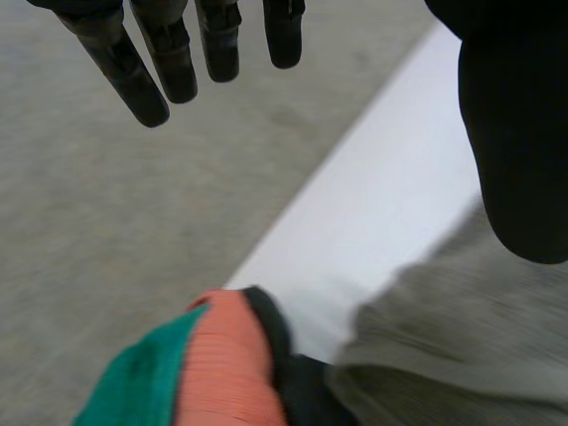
Between the point at column 321, row 73 and the point at column 159, row 158, the one that comes first in depth is the point at column 159, row 158.
From the camera's viewpoint, the farther of the point at column 56, row 56 and the point at column 323, row 148 is the point at column 323, row 148.
Between the point at column 294, row 208 and the point at column 40, row 17, the one more in the foreground is the point at column 40, row 17.
The distance between the lens and the point at column 218, row 243 is 0.613 metres.
